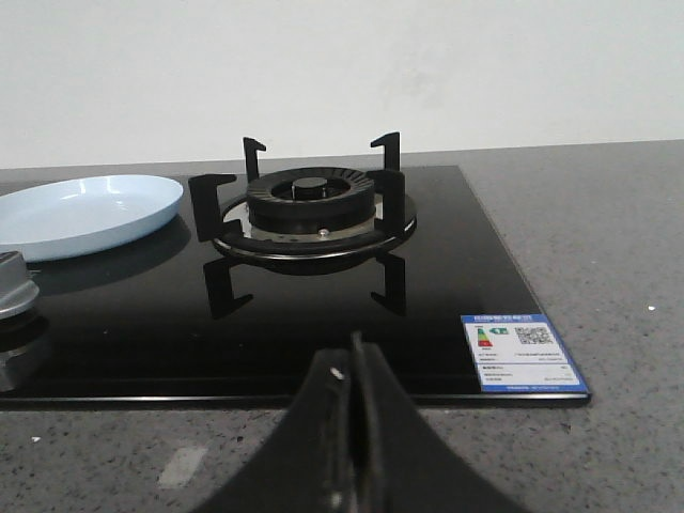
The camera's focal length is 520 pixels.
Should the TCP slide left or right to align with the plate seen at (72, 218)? left
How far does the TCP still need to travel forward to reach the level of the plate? around 36.0 centimetres
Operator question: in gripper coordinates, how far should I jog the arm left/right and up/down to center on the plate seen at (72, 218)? 24.8 centimetres to the left and 7.7 centimetres down
